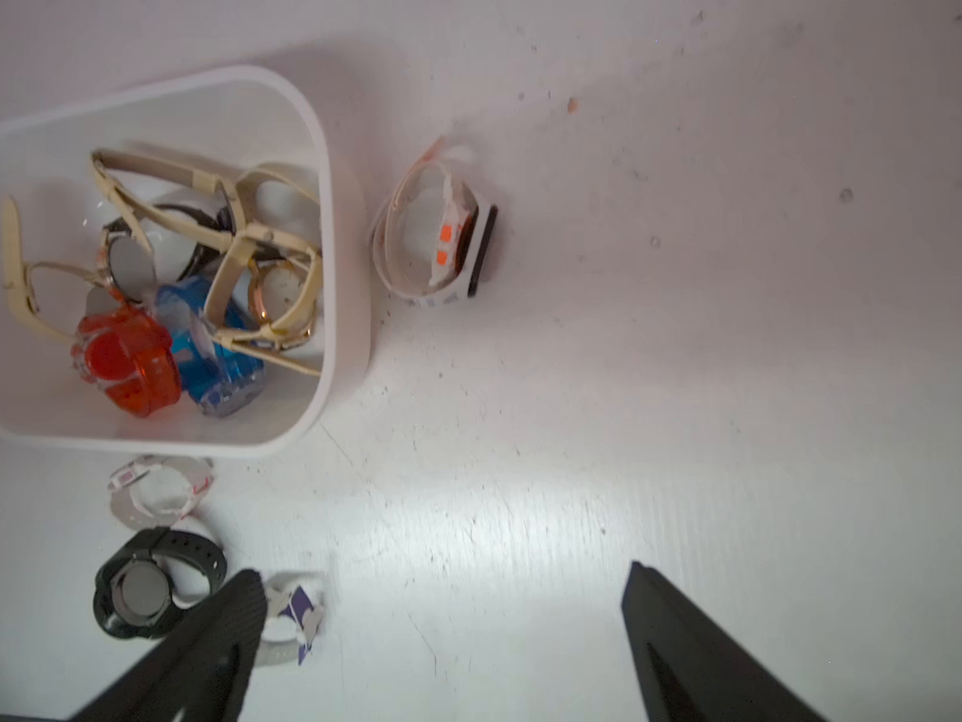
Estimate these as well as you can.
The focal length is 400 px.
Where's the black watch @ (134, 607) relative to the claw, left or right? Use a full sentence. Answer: The side of the gripper that the black watch @ (134, 607) is on is the left.
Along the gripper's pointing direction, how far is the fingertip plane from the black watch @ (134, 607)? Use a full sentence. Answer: Along where the gripper points, the separation between its tips and the black watch @ (134, 607) is 9.9 centimeters.
